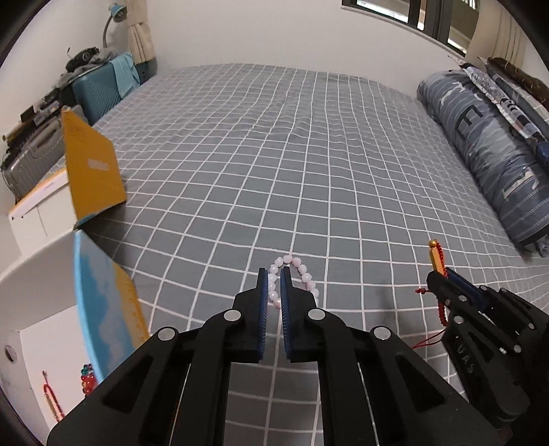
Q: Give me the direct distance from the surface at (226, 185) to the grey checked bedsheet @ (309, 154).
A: 19.6 centimeters
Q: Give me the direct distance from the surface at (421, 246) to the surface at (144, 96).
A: 105.7 centimeters
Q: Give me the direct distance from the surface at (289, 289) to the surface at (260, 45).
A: 107.1 centimeters
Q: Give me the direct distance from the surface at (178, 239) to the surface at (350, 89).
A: 85.1 centimeters
